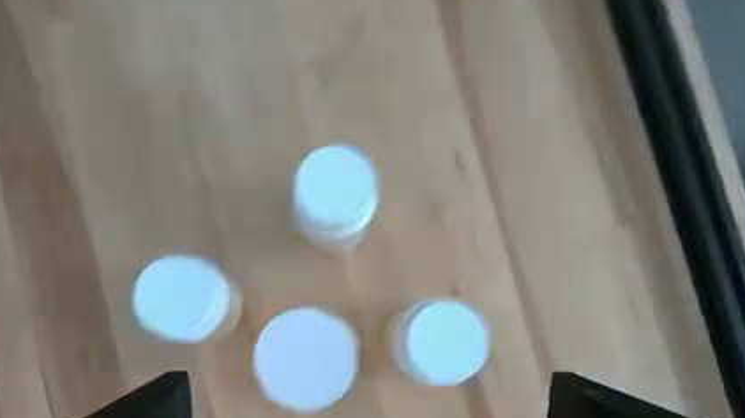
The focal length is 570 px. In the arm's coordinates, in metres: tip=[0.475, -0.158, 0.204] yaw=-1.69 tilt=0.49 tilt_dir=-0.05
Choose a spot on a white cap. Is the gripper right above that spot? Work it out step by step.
White cap: pixel (304, 358)
Going straight down, the gripper lands at: (358, 378)
Offset right in the picture ≈ -0.024 m
Offset up in the picture ≈ 0.009 m
Picture right, in the arm's axes = (cos(yaw), sin(yaw)) = (cos(-1.69), sin(-1.69)) = (-0.119, -0.993)
Picture up, in the arm's axes = (-sin(yaw), cos(yaw)) = (0.993, -0.119)
Move = offset right · picture right + offset up · picture up = -0.024 · (-0.119, -0.993) + 0.009 · (0.993, -0.119) = (0.012, 0.023) m
New position = tip + move = (0.475, -0.158) + (0.012, 0.023) = (0.487, -0.135) m
Distance to move = √(0.012² + 0.023²) = 0.026 m
Lined up (within 0.02 m)? 0.026 ≥ 0.02, so no
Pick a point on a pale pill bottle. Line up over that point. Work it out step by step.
Pale pill bottle: pixel (336, 177)
Going straight down, the gripper lands at: (358, 378)
Offset right in the picture ≈ -0.010 m
Offset up in the picture ≈ 0.087 m
Picture right, in the arm's axes = (cos(yaw), sin(yaw)) = (cos(-1.69), sin(-1.69)) = (-0.119, -0.993)
Picture up, in the arm's axes = (-sin(yaw), cos(yaw)) = (0.993, -0.119)
Move = offset right · picture right + offset up · picture up = -0.010 · (-0.119, -0.993) + 0.087 · (0.993, -0.119) = (0.088, 0.000) m
New position = tip + move = (0.475, -0.158) + (0.088, 0.000) = (0.563, -0.158) m
Distance to move = √(0.088² + 0.000²) = 0.088 m
Lined up already (within 0.02 m)? 0.088 ≥ 0.02, so no
